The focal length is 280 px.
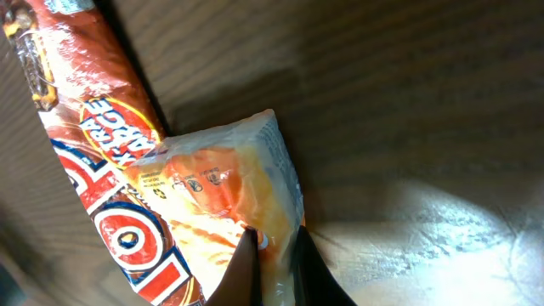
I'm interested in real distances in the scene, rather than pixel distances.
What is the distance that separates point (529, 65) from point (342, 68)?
3.8 centimetres

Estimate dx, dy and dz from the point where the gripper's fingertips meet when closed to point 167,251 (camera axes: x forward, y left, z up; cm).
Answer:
(2.3, 4.4, -0.8)

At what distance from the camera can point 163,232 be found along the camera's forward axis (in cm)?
11.6

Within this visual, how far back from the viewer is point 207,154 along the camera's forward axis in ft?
0.258

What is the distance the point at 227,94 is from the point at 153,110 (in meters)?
0.036

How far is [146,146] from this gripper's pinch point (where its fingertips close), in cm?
6.1

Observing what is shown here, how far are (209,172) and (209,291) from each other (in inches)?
2.04

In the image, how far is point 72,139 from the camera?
0.104 metres

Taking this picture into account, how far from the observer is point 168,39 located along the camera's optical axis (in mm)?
93

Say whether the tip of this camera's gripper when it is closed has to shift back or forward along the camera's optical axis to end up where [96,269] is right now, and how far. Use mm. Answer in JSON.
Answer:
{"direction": "forward", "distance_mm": 124}

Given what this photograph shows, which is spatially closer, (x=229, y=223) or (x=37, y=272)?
(x=229, y=223)

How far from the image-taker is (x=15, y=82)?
148 mm

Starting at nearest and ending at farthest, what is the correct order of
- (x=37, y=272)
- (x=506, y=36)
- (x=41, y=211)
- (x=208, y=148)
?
(x=506, y=36) < (x=208, y=148) < (x=41, y=211) < (x=37, y=272)

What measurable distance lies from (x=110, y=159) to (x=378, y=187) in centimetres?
9.8

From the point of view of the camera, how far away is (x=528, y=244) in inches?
2.76

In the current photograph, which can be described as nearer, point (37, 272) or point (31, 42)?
point (31, 42)

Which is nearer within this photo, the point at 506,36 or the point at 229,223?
the point at 506,36

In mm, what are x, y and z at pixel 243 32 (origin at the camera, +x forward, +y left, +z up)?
(80, 8, 35)

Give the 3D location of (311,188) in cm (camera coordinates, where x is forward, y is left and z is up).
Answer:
(9.3, -1.4, -1.2)

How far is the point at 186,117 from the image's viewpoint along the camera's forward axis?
0.345 ft

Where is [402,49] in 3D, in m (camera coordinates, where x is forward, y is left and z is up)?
(0.065, -0.031, 0.024)

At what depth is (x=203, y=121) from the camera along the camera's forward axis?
102 millimetres

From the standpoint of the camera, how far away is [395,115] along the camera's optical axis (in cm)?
7.2

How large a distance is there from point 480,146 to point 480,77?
0.017 metres

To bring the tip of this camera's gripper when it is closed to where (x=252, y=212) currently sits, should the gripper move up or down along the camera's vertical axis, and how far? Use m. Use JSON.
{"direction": "up", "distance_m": 0.018}

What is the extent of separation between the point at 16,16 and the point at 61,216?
0.165 meters

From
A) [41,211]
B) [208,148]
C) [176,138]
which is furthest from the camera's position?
[41,211]
